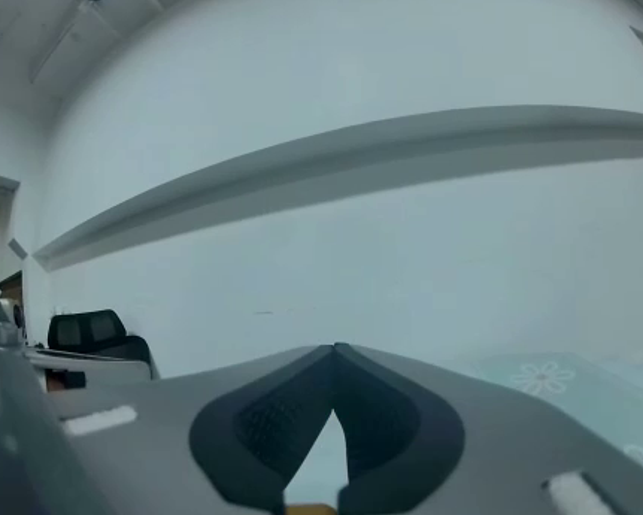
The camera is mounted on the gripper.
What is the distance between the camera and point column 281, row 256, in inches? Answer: Approximately 29.5in
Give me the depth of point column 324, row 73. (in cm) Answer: Approximately 57.8cm
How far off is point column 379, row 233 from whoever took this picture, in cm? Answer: Approximately 67.5cm
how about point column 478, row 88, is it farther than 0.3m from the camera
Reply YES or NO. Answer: YES
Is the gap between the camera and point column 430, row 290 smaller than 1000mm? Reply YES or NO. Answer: YES
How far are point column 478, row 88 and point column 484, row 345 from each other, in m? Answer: Approximately 0.778m
